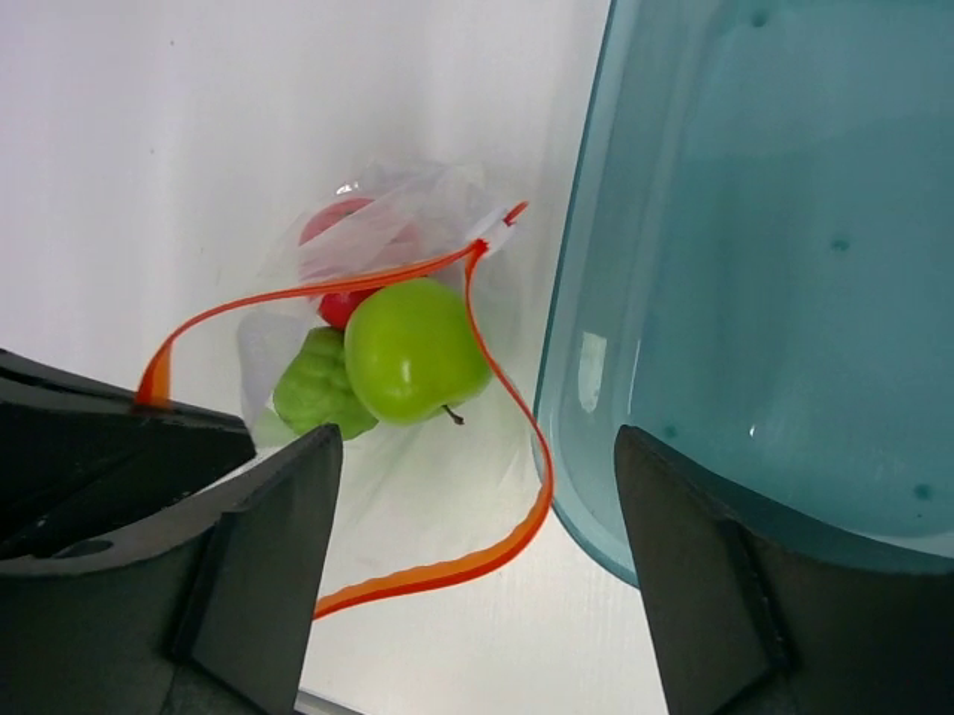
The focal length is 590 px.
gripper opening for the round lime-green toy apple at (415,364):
2.7 inches
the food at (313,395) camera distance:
13.4 inches
